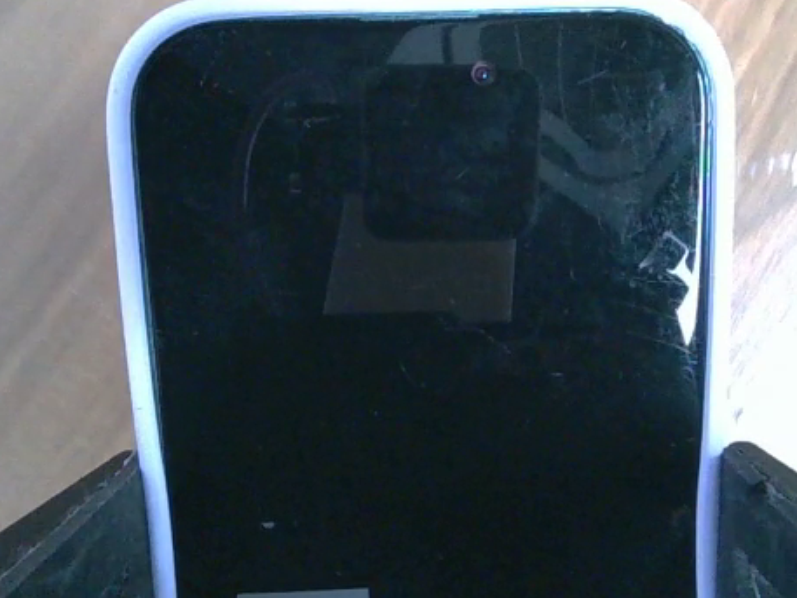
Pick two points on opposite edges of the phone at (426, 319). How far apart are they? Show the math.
Physical size ≈ 7.3 cm
Opposite edges: (124, 319), (726, 319)
Size in pixels = 726 - 124 = 602 px
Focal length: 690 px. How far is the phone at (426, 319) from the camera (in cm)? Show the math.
Depth = focal length * physical size / size in pixels = 690 * 7.3 / 602 = 8.4 cm
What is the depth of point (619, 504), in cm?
8.6
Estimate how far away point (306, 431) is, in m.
0.084
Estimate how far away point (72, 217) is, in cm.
17.2
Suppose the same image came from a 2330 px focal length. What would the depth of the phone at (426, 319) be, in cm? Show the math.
Depth = focal length * physical size / size in pixels = 2330 * 7.3 / 602 = 28.3 cm
